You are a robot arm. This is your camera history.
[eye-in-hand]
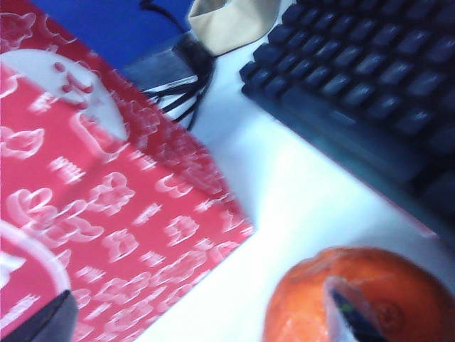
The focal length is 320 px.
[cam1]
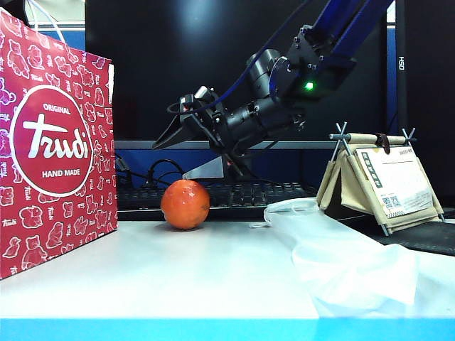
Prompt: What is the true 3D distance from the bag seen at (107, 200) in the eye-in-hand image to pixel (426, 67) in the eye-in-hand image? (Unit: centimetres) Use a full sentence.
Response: Taking depth into account, the bag seen at (107, 200) in the eye-in-hand image and pixel (426, 67) in the eye-in-hand image are 16.4 centimetres apart.

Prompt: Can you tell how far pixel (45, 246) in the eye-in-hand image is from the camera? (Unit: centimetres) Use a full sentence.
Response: Pixel (45, 246) in the eye-in-hand image appears at a camera distance of 16.5 centimetres.

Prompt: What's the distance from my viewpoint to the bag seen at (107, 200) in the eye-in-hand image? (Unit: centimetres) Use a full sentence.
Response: The bag seen at (107, 200) in the eye-in-hand image has a depth from the camera of 16.5 centimetres.

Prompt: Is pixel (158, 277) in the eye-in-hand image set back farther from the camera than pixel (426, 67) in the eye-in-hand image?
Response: Yep.

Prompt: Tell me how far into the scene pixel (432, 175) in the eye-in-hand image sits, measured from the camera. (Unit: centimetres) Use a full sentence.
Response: The distance between the lens and pixel (432, 175) in the eye-in-hand image is 13.0 centimetres.

